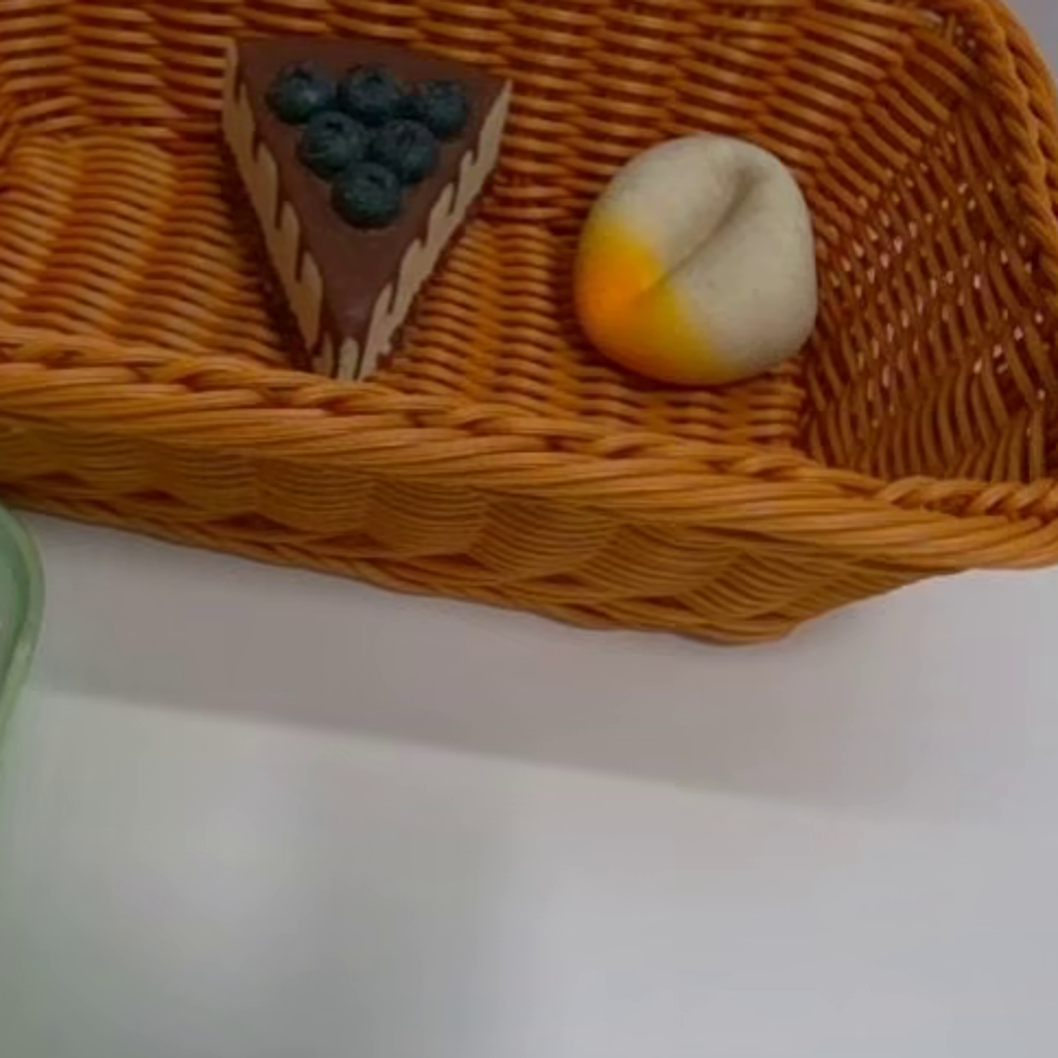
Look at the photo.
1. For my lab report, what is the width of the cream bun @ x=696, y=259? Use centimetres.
roughly 6.0 centimetres
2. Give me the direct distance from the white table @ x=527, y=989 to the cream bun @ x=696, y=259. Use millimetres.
It comes to 185 millimetres.
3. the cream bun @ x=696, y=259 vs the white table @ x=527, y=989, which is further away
My answer is the cream bun.
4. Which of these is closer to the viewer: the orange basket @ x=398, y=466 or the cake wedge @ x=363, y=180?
The orange basket is closest.
